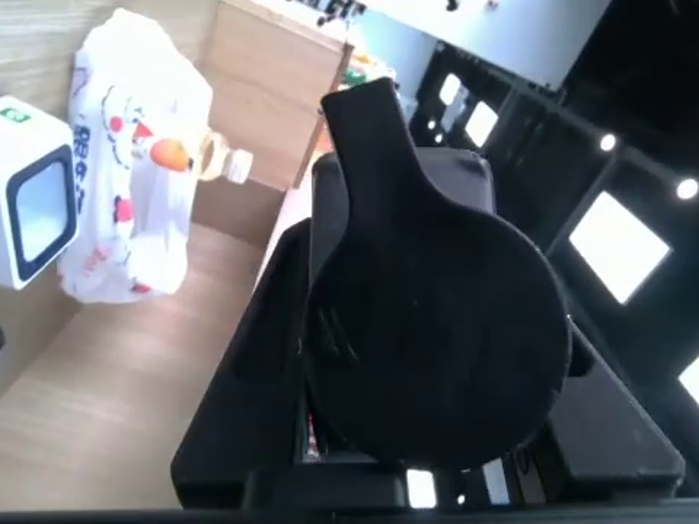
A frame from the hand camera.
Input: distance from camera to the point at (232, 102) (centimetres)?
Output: approximately 92.8 centimetres
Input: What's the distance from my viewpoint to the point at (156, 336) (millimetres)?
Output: approximately 706 millimetres
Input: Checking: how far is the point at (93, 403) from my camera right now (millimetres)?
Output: approximately 572 millimetres
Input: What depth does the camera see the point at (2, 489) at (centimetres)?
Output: approximately 45.2 centimetres
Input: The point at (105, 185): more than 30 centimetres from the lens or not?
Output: yep
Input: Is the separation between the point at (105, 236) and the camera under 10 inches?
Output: nope
